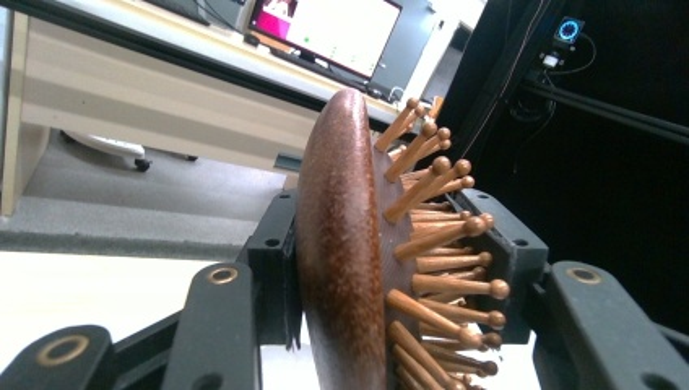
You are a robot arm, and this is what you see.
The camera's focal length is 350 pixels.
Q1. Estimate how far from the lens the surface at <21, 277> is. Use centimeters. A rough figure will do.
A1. ~27 cm.

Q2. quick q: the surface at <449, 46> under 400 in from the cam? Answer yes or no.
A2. Yes.

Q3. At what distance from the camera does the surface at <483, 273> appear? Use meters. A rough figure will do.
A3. ~0.09 m.

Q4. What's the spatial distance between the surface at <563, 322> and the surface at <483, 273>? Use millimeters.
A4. ~25 mm.

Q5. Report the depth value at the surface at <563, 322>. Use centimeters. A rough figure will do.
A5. ~6 cm.

